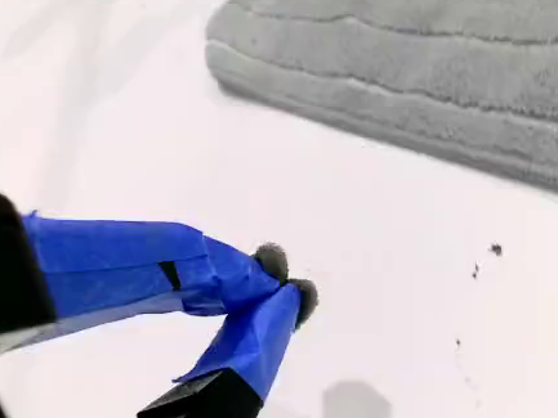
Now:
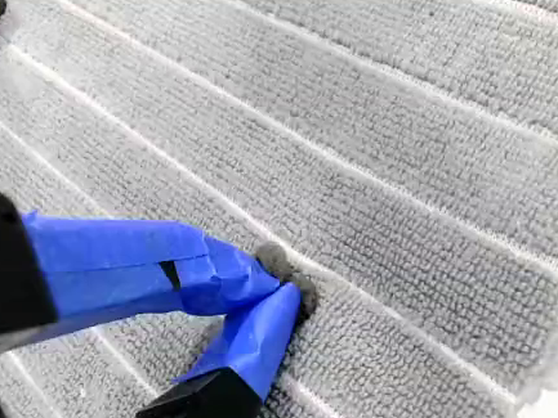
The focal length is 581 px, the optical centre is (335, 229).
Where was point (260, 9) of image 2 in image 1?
out of view
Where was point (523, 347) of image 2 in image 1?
out of view
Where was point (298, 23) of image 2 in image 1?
out of view
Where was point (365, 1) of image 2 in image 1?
out of view
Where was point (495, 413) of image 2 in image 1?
out of view
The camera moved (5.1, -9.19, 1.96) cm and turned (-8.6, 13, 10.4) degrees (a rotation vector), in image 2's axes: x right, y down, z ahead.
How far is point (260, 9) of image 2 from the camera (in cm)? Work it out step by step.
Match in image 1: out of view, so can't triangulate
Estimated depth ≈ 17.2 cm
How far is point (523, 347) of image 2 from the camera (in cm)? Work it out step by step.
Match in image 1: out of view, so can't triangulate
Estimated depth ≈ 11.7 cm
